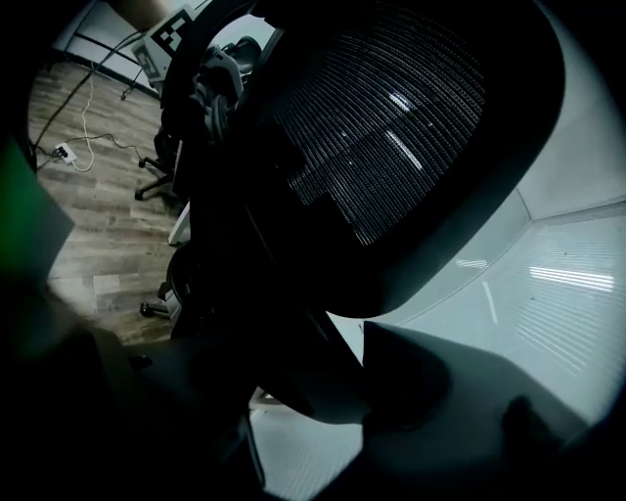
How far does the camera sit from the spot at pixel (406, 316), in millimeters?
The depth is 859 mm.
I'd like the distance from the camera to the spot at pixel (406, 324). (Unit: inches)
Its depth is about 32.9 in.
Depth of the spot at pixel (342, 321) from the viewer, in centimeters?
70.6 cm.
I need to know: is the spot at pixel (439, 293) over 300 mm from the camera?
Yes
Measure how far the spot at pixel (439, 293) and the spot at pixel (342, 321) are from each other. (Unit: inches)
Close to 27.0 in.
